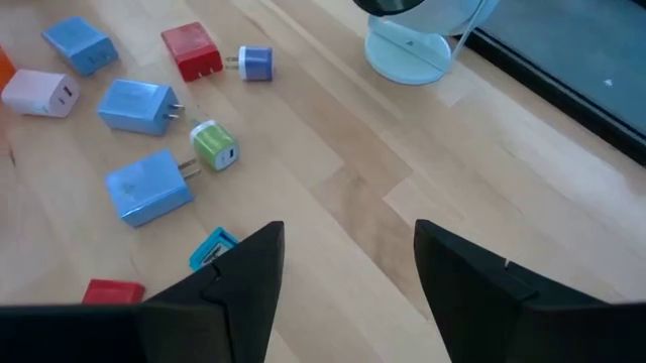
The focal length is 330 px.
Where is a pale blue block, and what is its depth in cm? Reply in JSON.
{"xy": [135, 109], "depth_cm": 30.4}
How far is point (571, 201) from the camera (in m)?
0.31
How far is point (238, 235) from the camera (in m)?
0.28
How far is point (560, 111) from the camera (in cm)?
37.0
